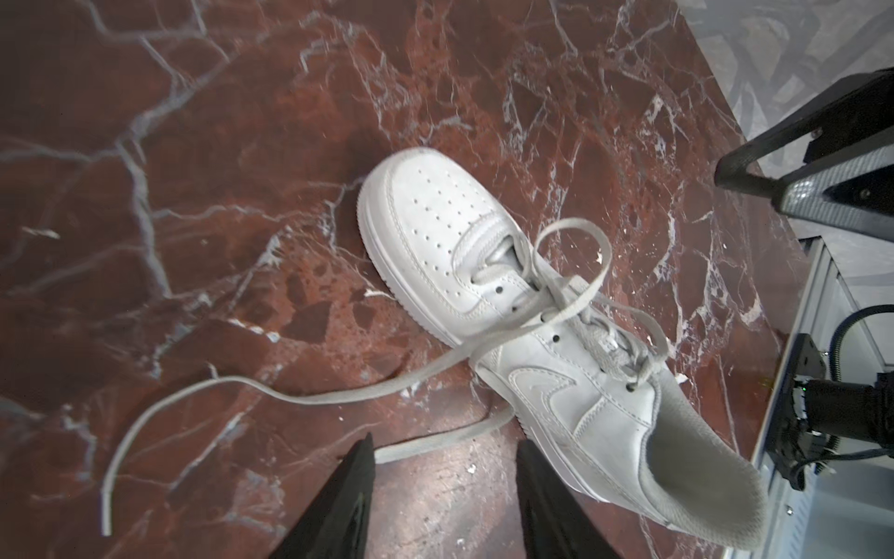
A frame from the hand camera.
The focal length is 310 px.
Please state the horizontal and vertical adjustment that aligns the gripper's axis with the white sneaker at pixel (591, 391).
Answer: It's 3.0 inches to the right and 1.3 inches down.
